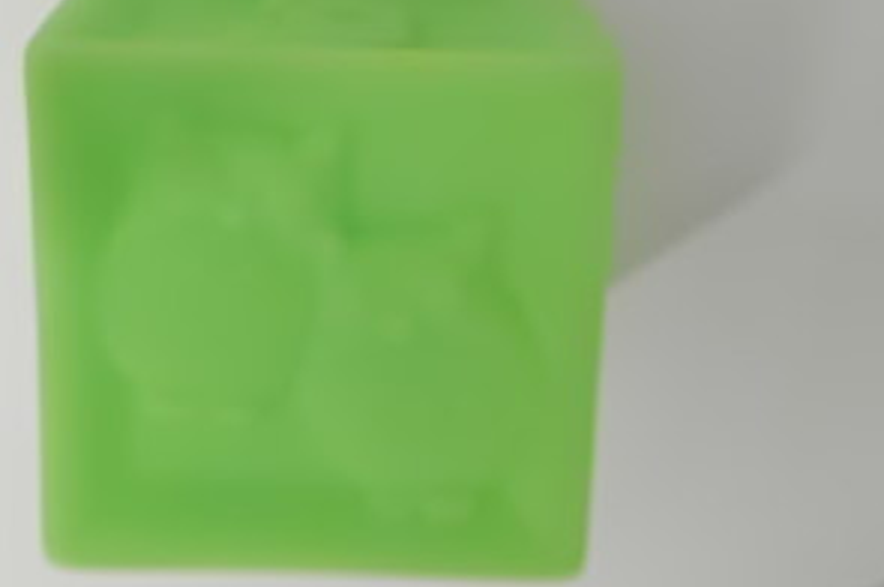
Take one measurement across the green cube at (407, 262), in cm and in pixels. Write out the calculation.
Real span ≈ 5.3 cm
Opposite edges: (38, 253), (607, 268)
Span in the image = √((607 − 38)² + (268 − 253)²) = 569 px
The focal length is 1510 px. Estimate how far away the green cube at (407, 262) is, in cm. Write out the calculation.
Depth = focal length × real span ÷ span in the image = 1510 × 5.3 ÷ 569 = 14.1 cm
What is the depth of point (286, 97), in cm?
13.8
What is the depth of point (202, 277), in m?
0.142
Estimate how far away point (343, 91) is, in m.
0.137
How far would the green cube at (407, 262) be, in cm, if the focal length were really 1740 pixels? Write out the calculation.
Depth = focal length × real span ÷ span in the image = 1740 × 5.3 ÷ 569 = 16.2 cm
